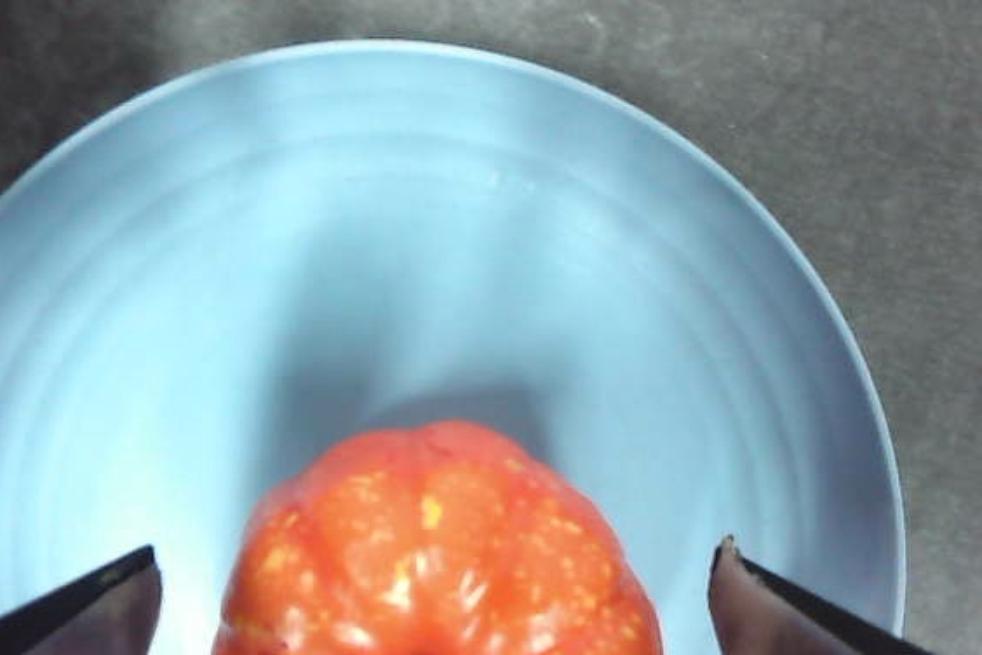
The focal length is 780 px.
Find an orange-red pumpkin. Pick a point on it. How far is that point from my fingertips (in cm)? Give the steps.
Where the fingertips would meet: at (438, 567), depth ≈ 13.4 cm
Orange-red pumpkin: at (436, 627), depth ≈ 12.0 cm
Forward = object depth - fingertip depth = 12.0 - 13.4 = -1.4 cm
Right of the fingertips ≈ 0.0 cm
Down from the fingertips ≈ 0.7 cm
Total distance = √(forward² + right² + down²) = √((-1.4)² + 0.0² + 0.7²) = 1.6 cm
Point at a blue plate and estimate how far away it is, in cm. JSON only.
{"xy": [390, 227], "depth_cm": 17.2}
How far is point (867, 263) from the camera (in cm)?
17.9
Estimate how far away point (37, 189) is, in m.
0.150
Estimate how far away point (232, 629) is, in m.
0.126
